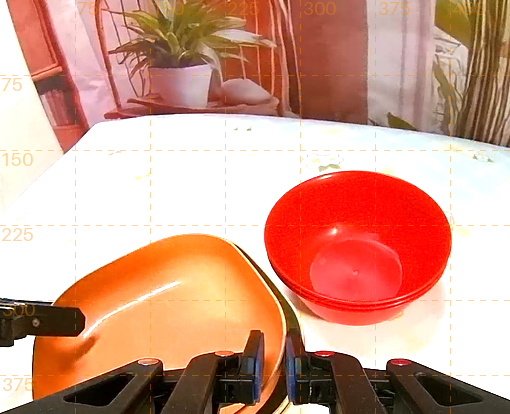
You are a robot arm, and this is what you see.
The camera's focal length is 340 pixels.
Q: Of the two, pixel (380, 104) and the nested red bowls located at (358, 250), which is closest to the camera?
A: nested red bowls located at (358, 250)
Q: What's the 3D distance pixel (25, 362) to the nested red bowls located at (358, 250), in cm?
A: 28.9
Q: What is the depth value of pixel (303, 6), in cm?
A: 44.9
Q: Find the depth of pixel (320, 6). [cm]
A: 43.8
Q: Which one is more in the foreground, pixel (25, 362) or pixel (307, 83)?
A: pixel (25, 362)
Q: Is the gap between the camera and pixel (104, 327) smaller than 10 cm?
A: no
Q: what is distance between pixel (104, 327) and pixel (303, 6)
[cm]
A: 47.2
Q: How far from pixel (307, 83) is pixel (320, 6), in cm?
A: 13.2
